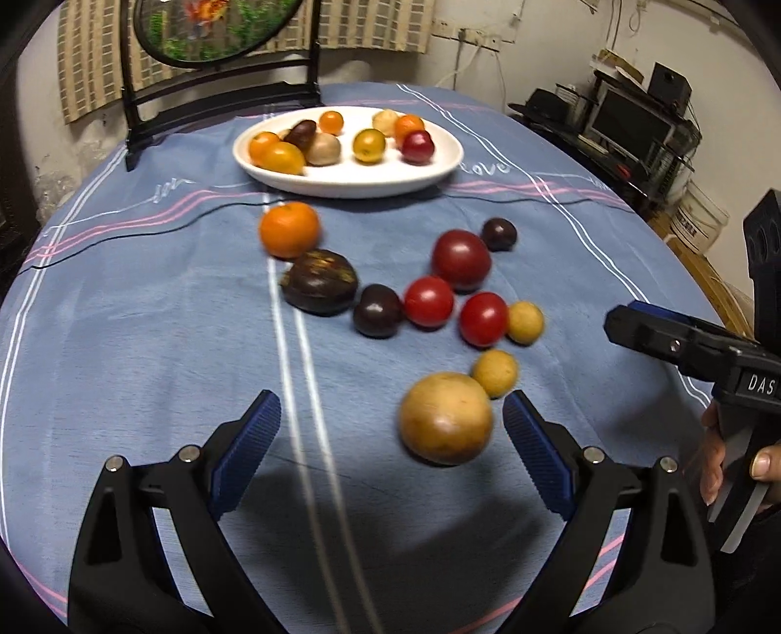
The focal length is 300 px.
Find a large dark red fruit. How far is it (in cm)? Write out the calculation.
Location: (460, 260)
Edge pixels: (435, 242), (487, 277)
Span in pixels = √((487 - 435)² + (277 - 242)²) = 63 px
Physical span ≈ 4.1 cm
Depth = focal length · physical span / span in pixels = 300 · 4.1 / 63 = 19.5 cm
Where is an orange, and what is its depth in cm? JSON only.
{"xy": [289, 229], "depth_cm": 18.8}
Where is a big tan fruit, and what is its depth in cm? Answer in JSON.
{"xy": [445, 418], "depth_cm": 11.8}
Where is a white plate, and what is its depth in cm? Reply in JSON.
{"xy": [352, 183], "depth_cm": 21.4}
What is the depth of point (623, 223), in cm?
31.1
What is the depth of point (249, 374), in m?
0.148
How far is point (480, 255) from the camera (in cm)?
18.5
